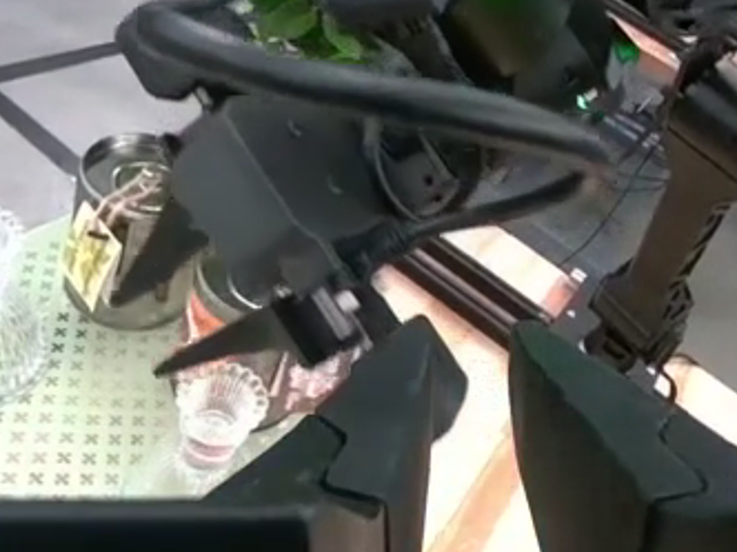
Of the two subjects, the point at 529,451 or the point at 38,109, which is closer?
the point at 529,451

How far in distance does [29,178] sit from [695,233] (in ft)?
5.173

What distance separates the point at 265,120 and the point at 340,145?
2.7 centimetres

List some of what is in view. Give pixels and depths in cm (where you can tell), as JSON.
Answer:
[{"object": "tag", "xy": [98, 251], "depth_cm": 38.1}, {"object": "small clear holder", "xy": [223, 417]}]

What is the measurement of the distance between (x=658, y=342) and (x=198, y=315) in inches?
19.71

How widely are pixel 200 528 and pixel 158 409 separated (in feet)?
1.292

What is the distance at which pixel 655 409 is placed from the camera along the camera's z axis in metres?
0.075

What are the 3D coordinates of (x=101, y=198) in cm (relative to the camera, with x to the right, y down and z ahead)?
(-13.7, -4.0, 37.5)

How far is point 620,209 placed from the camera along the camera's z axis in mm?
2554

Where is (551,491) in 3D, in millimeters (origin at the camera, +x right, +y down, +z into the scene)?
(22, 25, 85)

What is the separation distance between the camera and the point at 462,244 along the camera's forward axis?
86.6cm

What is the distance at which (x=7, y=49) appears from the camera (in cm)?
199.3

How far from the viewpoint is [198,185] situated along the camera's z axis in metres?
0.246

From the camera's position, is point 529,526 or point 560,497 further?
point 529,526

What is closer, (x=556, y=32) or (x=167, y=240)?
(x=556, y=32)

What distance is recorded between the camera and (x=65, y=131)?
1.859 m

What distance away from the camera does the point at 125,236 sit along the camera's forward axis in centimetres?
38.0

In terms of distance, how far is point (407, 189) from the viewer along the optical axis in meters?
0.252
